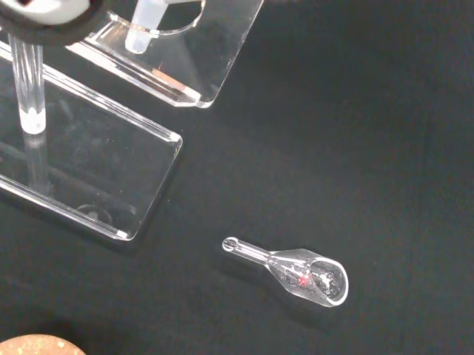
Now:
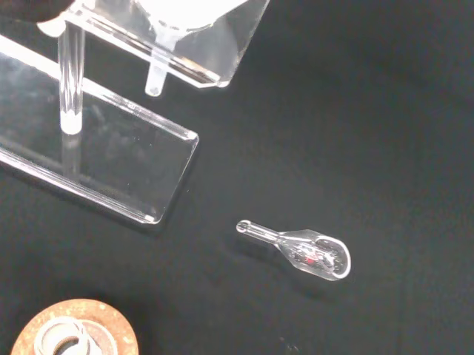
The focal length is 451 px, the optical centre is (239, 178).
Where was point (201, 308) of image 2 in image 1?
[178, 339]
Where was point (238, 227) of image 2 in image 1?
[225, 245]
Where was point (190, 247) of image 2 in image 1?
[169, 267]
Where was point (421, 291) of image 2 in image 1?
[422, 315]
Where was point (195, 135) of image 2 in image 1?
[179, 137]
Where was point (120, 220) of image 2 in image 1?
[88, 236]
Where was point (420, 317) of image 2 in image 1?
[420, 345]
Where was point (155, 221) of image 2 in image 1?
[128, 238]
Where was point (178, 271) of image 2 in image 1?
[153, 296]
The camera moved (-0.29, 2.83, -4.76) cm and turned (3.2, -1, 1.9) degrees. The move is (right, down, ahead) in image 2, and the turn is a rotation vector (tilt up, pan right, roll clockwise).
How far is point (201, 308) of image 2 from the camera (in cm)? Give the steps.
Same point in image 1: (178, 339)
Lens distortion: small
Without the rotation = (178, 339) rotated by (-3.2, 1, -1.9) degrees = (191, 369)
Disparity in y = 369 - 308 = 61 px
Pixels from centre = 369 - 178 = 191 px
Depth = (focal length * move down - pixels from centre * move ahead) / disparity = (451 * 2.83 - 191 * (-4.76)) / 61 = (1276.33 - (-909.16)) / 61 = 2185.49 / 61 = 35.8 cm
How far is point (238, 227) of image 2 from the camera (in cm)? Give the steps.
Same point in image 1: (225, 245)
Lens distortion: small
Without the rotation = (225, 245) rotated by (-3.2, 1, -1.9) degrees = (235, 271)
Disparity in y = 271 - 227 = 44 px
Pixels from centre = 271 - 178 = 93 px
Depth = (focal length * move down - pixels from centre * move ahead) / disparity = (451 * 2.83 - 93 * (-4.76)) / 44 = (1276.33 - (-442.68)) / 44 = 1719.01 / 44 = 39.1 cm
